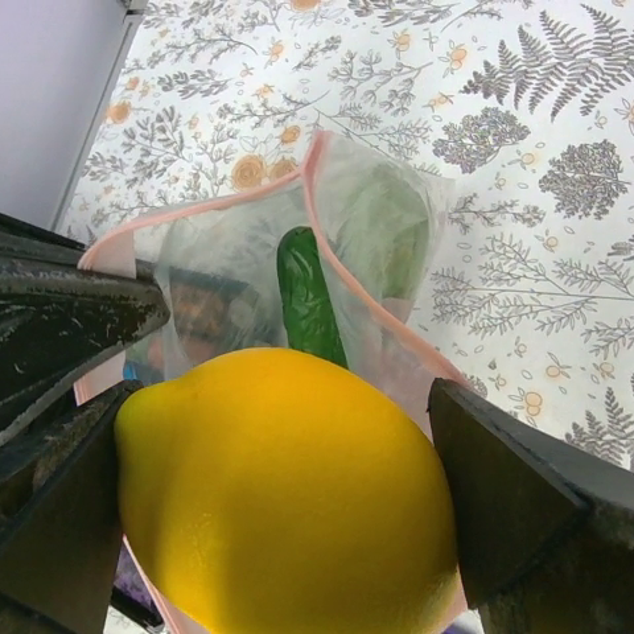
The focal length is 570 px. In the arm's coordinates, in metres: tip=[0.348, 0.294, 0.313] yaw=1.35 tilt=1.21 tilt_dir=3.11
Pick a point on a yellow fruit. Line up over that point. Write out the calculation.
Yellow fruit: at (287, 502)
Spot straight below the gripper: (287, 393)
Error right in the image ≈ 0.019 m
Error up in the image ≈ -0.026 m
Image right, in the arm's axes = (cos(yaw), sin(yaw)) = (cos(1.35), sin(1.35)) = (0.219, 0.976)
Image up, in the arm's axes = (-sin(yaw), cos(yaw)) = (-0.976, 0.219)
Move = error right · image right + error up · image up = 0.019 · (0.219, 0.976) + (-0.026) · (-0.976, 0.219) = (0.030, 0.013) m
New position = tip + move = (0.348, 0.294) + (0.030, 0.013) = (0.378, 0.307) m
Length of the move = √(0.030² + 0.013²) = 0.033 m
Lined up already (within 0.02 m)? 0.033 ≥ 0.02, so no
